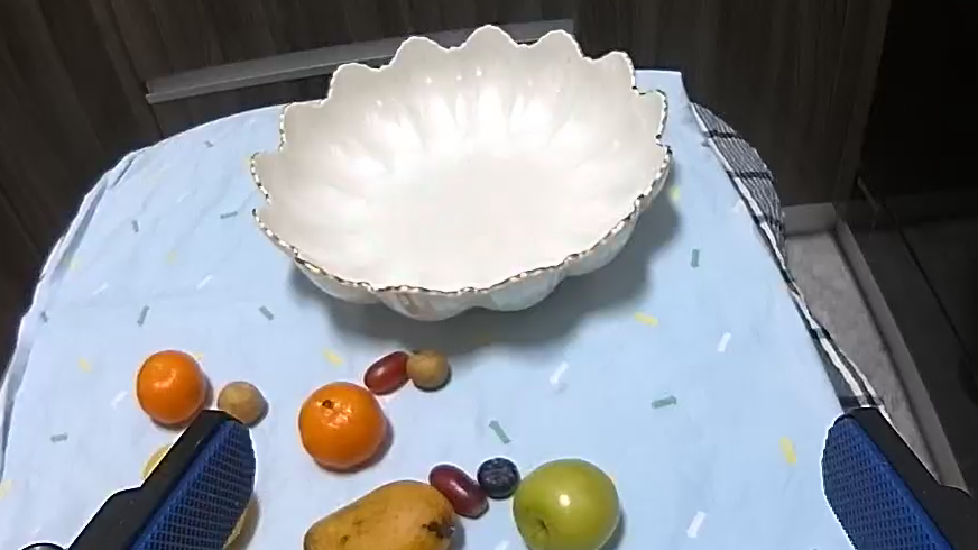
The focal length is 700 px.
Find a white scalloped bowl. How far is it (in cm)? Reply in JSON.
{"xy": [468, 175], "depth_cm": 52.2}
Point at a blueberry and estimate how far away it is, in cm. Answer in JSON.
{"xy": [499, 475], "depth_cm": 32.6}
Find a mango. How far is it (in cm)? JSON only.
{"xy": [393, 535], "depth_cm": 28.1}
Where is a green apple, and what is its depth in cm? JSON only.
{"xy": [568, 505], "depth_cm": 28.1}
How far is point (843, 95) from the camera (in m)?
0.892
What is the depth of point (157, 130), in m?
0.866
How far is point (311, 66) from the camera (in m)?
0.813
